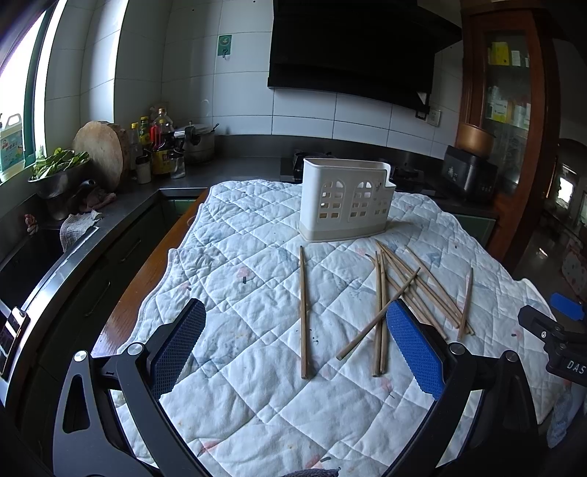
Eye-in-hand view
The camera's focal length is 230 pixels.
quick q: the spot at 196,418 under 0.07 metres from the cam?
no
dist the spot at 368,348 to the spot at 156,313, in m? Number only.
0.271
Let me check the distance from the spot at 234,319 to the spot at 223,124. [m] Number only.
1.141
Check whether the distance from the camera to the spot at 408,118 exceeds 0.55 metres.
yes
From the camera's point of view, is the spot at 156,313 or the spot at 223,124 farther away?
spot at 223,124
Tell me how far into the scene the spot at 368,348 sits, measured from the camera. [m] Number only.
0.235
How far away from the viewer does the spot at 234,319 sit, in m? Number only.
0.262
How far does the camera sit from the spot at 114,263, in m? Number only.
0.468
